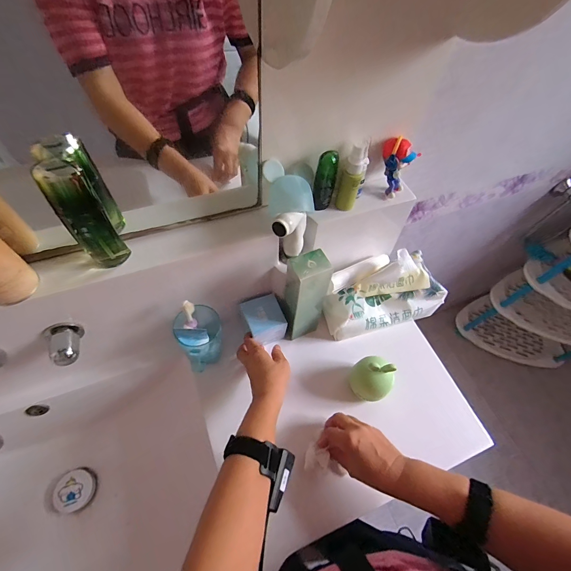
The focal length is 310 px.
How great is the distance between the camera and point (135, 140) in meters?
0.655

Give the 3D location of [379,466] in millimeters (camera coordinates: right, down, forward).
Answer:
(120, 231, 400)

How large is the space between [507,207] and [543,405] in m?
1.093

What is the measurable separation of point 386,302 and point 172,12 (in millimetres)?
712

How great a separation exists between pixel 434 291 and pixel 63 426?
693 mm

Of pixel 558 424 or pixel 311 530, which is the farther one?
pixel 558 424

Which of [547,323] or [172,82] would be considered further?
[547,323]

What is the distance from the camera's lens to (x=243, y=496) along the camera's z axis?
1.050ft

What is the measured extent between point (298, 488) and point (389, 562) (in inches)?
5.67

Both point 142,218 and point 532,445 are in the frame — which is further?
point 532,445

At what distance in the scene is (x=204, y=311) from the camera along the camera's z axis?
1.656ft

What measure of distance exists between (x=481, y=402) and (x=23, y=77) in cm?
264.2

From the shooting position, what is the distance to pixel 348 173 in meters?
0.436

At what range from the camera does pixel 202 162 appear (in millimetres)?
762

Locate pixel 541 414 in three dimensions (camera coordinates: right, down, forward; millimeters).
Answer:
(1168, 586, 1426)

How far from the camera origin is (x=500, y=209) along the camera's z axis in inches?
35.34

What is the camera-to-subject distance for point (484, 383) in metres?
1.473

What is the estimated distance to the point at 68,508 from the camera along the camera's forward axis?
521 millimetres

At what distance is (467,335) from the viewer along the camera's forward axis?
147.8 cm

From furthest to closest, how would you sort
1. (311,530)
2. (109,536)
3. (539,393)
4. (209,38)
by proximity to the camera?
(539,393)
(209,38)
(109,536)
(311,530)

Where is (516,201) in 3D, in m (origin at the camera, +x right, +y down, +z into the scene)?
(0.626, -0.229, 0.848)

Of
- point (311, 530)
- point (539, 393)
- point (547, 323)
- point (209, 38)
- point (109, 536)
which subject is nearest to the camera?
point (311, 530)

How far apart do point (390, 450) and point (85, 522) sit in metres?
0.520
